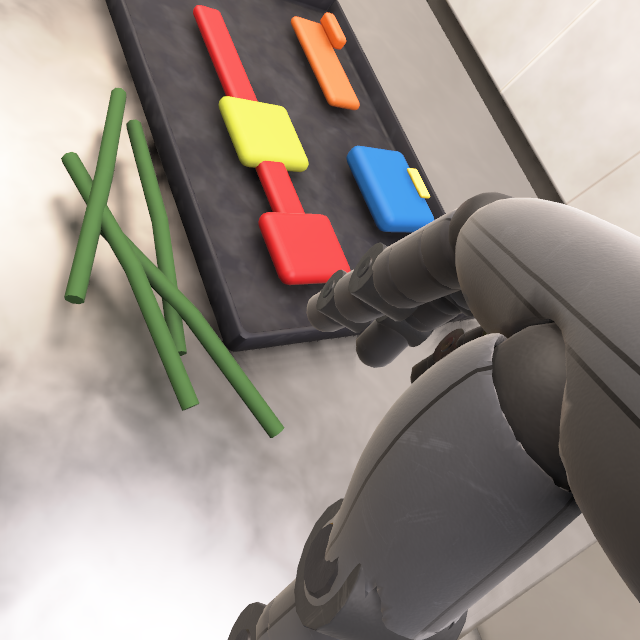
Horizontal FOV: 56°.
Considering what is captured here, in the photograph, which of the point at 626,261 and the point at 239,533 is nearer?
the point at 626,261

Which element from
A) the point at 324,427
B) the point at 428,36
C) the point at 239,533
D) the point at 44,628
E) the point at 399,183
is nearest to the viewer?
the point at 44,628

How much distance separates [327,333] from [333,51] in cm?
50.9

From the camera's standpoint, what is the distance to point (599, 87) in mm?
1164

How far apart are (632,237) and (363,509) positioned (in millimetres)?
61

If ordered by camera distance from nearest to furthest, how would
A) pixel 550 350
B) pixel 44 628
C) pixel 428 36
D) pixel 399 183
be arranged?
pixel 550 350 → pixel 44 628 → pixel 399 183 → pixel 428 36

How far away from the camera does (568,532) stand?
0.76 metres

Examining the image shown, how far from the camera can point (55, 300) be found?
0.52 meters

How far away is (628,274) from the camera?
82 mm

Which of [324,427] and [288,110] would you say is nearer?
[324,427]

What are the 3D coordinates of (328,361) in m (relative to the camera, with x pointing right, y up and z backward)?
(0.009, -0.046, -0.663)

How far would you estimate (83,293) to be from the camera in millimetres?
494

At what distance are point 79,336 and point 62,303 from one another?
3.3 cm

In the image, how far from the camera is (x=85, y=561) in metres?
0.44

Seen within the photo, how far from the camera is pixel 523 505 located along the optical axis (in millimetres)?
83

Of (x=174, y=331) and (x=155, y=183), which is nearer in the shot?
(x=174, y=331)

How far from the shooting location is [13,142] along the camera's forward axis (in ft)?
1.86

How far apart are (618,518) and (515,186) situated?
3.842 ft

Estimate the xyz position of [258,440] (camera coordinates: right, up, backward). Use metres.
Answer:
(-0.058, -0.113, -0.566)

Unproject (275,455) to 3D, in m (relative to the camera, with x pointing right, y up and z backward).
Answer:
(-0.042, -0.128, -0.568)

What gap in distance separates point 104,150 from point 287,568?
1.356ft

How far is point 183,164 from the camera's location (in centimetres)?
63.0

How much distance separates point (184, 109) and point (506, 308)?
69.1 cm
